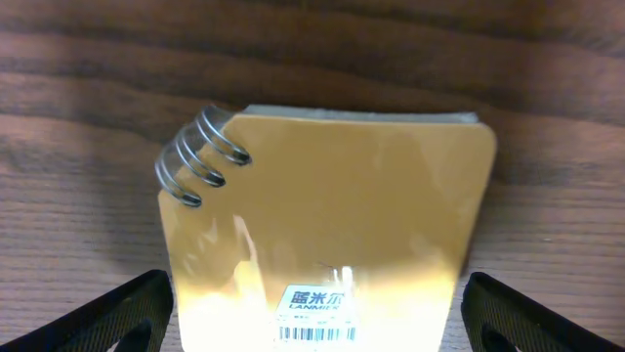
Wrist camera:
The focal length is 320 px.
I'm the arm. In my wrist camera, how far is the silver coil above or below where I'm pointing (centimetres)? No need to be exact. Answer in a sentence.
It's 5 cm up.
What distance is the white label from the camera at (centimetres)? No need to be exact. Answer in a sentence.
The depth is 9 cm.
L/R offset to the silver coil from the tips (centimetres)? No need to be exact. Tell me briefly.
Roughly 3 cm to the left.
